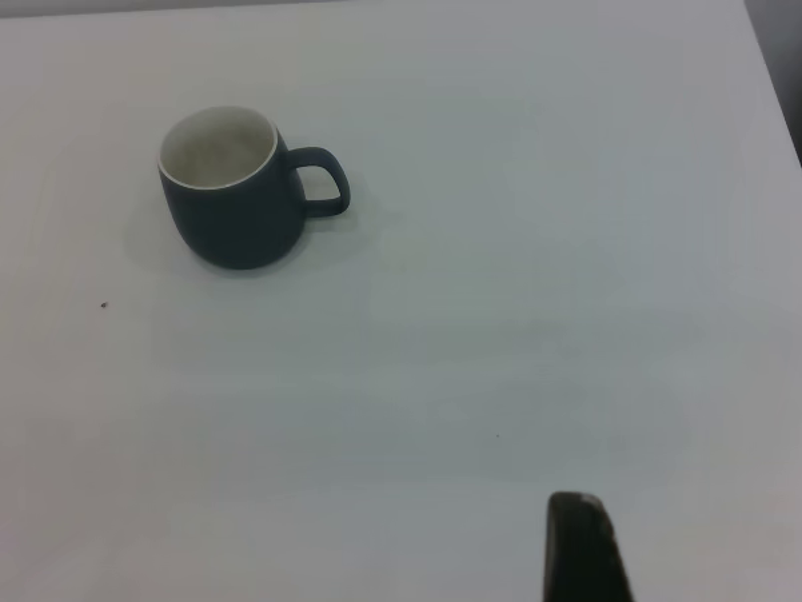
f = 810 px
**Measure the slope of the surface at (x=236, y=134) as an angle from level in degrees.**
54 degrees

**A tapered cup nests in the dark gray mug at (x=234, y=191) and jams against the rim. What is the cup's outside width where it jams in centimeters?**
7.4 cm

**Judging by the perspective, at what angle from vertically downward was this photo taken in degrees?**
34 degrees

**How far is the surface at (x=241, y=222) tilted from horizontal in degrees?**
89 degrees

